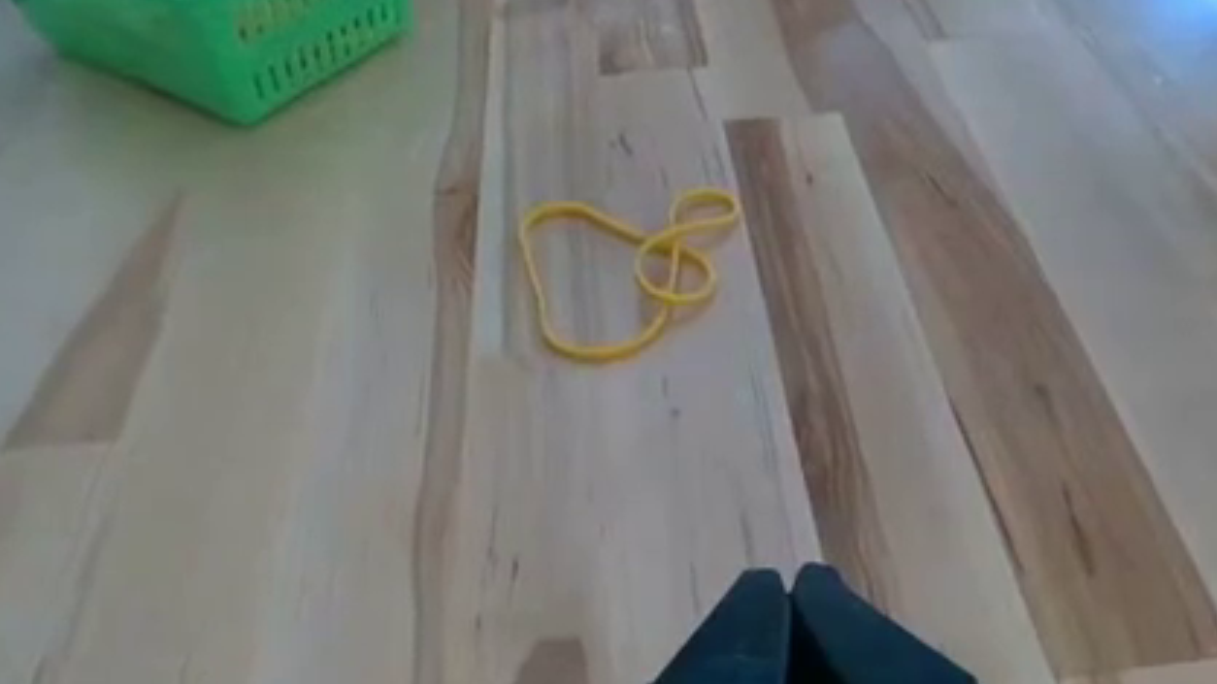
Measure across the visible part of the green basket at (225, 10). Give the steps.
True span: about 14.7 cm
Edge pixels: (33, 23), (409, 23)
Apparent span = 409 - 33 = 376 px
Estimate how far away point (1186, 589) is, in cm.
21.9
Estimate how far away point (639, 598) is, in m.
0.220
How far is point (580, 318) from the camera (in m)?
0.281
